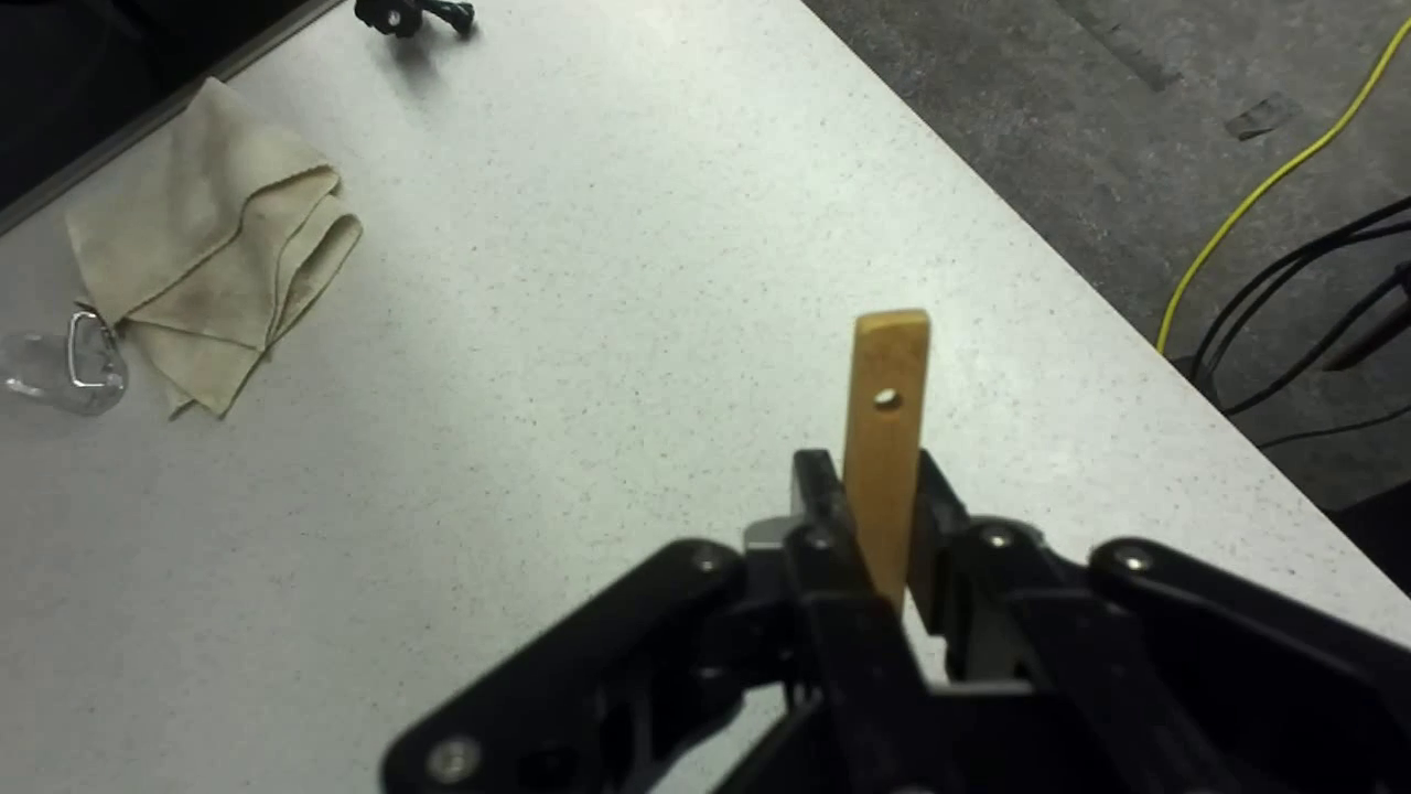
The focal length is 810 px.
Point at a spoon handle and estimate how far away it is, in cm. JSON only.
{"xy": [884, 436], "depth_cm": 14.4}
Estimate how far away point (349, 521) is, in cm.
38.6
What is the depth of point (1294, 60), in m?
1.272
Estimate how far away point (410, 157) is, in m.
0.460
